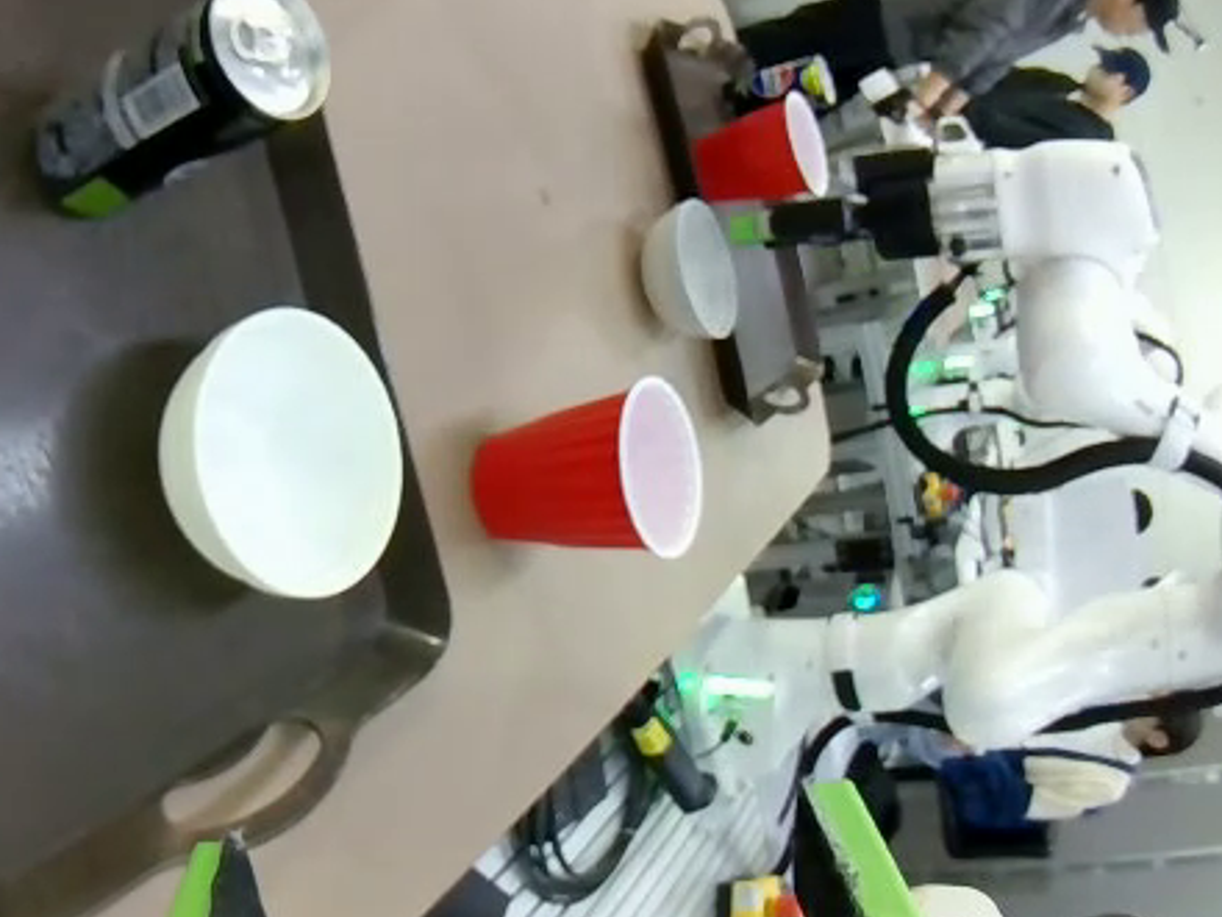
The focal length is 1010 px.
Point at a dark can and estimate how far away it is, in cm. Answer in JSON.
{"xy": [237, 68], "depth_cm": 29.2}
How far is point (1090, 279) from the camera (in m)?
0.64
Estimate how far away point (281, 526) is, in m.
0.37
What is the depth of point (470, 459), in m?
0.57
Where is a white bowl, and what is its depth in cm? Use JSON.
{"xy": [279, 429], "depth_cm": 37.9}
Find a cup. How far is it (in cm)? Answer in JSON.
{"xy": [606, 471], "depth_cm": 50.6}
